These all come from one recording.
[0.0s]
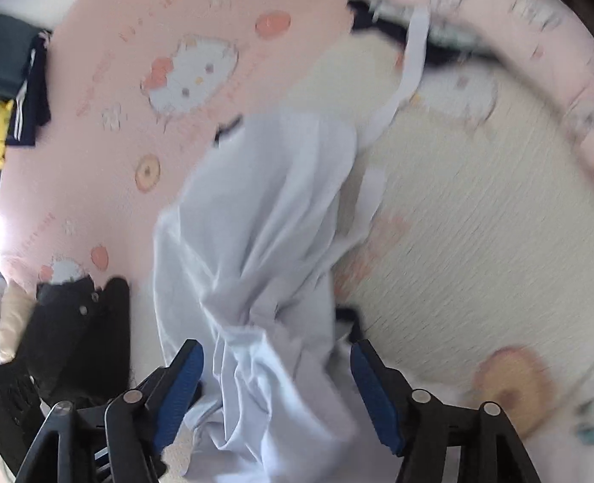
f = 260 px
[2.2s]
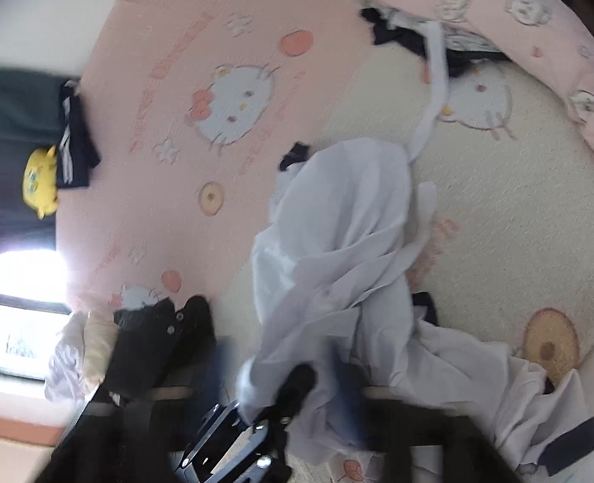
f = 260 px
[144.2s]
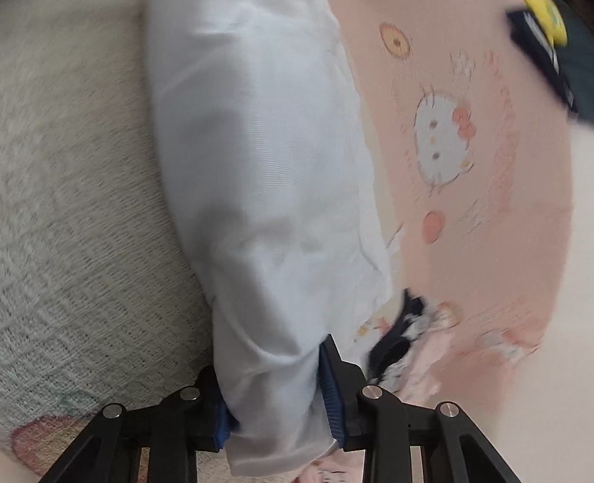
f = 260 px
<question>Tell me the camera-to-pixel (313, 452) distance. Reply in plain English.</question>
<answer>0.082 m, roughly.</answer>
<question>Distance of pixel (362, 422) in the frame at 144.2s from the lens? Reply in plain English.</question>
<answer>Pixel (362, 422) in the frame at 144.2s sits about 0.060 m away.</answer>
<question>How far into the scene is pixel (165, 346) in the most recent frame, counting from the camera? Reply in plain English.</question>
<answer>I'd say 0.080 m.</answer>
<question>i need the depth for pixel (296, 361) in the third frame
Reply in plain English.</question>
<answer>It's about 0.078 m away.</answer>
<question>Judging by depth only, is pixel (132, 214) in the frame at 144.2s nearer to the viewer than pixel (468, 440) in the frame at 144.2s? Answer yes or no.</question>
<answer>No.</answer>
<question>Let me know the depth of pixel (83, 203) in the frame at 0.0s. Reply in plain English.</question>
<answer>Roughly 0.439 m from the viewpoint.</answer>
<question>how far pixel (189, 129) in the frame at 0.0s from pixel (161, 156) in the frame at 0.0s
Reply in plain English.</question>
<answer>It's about 0.073 m.</answer>
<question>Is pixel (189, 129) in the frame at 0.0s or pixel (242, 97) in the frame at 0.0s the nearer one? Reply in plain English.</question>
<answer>Pixel (242, 97) in the frame at 0.0s is nearer the lens.</answer>
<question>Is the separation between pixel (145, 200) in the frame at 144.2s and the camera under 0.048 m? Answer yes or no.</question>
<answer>No.</answer>
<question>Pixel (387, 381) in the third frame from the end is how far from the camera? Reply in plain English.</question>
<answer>Close to 0.075 m.</answer>
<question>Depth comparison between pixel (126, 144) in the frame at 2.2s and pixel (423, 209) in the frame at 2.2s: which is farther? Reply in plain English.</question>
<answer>Pixel (126, 144) in the frame at 2.2s is further away.</answer>
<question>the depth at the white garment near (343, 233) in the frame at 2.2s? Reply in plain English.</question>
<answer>Approximately 0.199 m.</answer>
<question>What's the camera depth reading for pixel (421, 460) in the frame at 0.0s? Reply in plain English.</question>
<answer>0.044 m, roughly.</answer>
